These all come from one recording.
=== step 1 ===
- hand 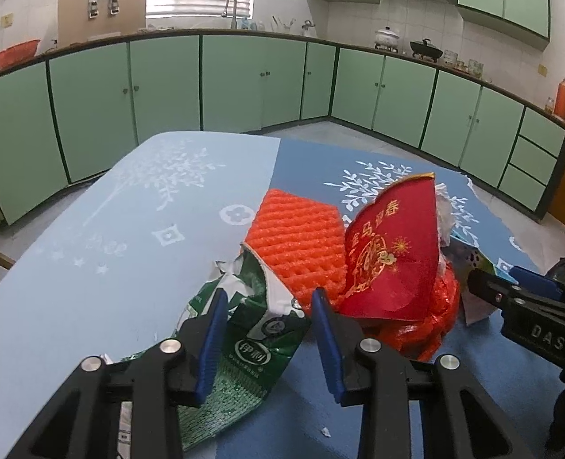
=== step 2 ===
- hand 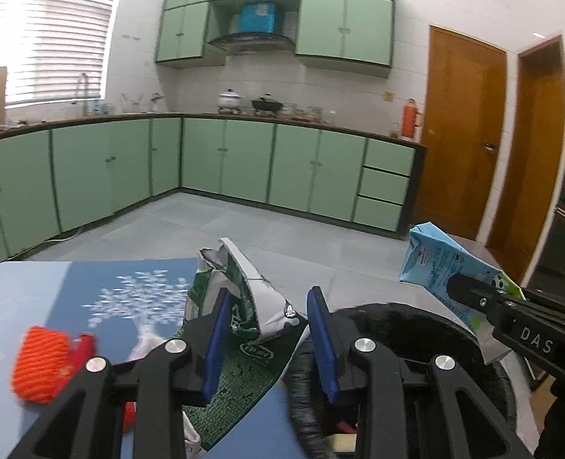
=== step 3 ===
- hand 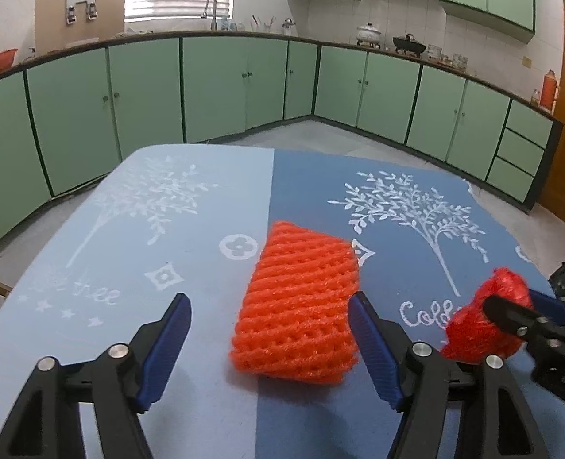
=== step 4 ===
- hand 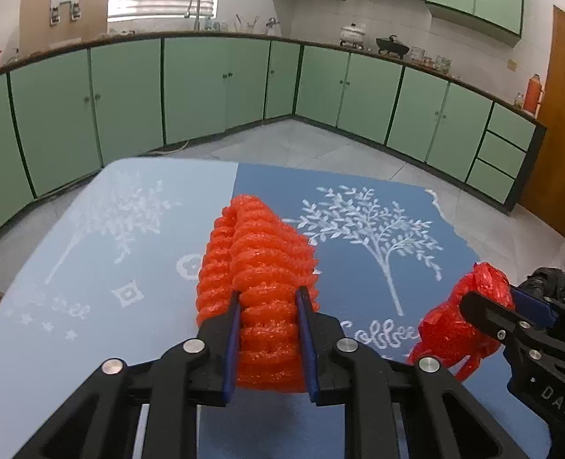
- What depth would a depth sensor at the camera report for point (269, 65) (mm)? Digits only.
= 1838
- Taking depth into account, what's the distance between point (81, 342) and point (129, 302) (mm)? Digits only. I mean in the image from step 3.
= 49
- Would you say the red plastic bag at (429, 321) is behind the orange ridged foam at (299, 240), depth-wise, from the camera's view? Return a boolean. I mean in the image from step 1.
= False
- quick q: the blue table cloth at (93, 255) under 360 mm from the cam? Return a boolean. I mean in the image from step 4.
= True
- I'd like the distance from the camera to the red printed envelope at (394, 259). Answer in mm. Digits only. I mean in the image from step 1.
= 134
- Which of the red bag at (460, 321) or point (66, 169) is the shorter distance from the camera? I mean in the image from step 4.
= red bag at (460, 321)
